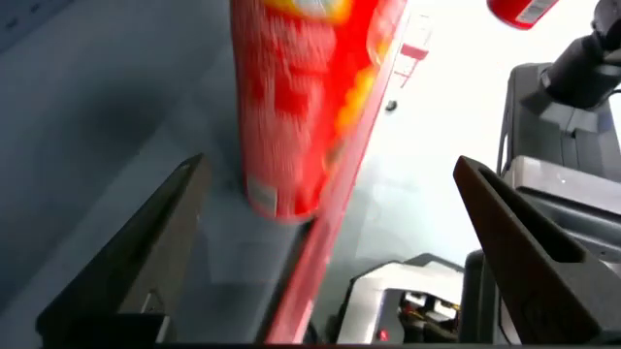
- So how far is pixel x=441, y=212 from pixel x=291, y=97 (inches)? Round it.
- 52 inches
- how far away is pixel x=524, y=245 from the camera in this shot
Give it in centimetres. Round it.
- 9 centimetres
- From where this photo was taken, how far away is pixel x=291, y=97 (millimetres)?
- 128 millimetres
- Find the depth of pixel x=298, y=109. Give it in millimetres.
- 134 millimetres
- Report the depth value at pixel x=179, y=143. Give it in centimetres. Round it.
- 25 centimetres
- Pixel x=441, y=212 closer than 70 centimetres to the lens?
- no
